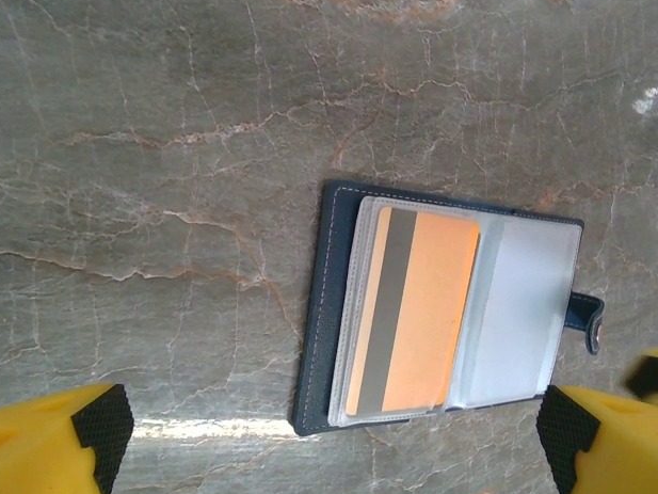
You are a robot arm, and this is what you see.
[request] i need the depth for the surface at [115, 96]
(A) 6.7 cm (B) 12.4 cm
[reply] B
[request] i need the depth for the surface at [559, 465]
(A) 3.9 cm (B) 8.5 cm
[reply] B
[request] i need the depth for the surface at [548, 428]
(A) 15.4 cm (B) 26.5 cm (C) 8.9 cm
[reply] C
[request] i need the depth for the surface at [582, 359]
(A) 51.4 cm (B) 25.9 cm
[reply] B
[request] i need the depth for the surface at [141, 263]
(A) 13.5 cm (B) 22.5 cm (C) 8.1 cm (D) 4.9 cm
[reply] A
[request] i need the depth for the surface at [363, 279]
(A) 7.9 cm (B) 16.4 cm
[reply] B
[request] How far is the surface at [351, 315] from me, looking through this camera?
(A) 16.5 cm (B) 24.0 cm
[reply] A
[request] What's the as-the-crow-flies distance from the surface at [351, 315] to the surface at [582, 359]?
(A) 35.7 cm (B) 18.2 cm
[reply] B
